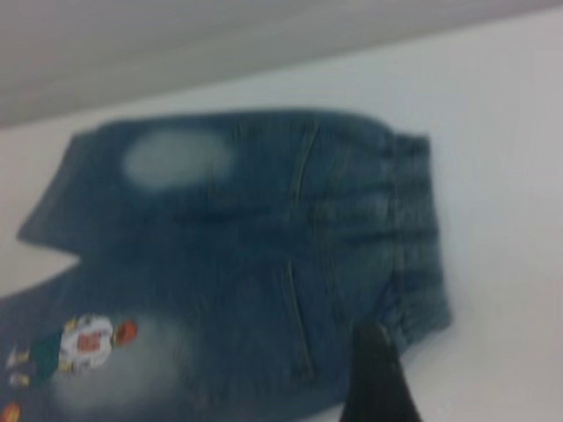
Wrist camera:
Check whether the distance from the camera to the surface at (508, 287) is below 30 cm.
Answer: No.
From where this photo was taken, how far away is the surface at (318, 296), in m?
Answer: 0.489 m.
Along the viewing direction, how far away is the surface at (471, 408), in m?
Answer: 0.411 m.
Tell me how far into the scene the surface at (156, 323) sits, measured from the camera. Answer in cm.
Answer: 53.4 cm.
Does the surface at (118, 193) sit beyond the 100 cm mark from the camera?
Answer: No.
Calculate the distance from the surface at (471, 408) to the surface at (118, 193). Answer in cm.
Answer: 45.4 cm.
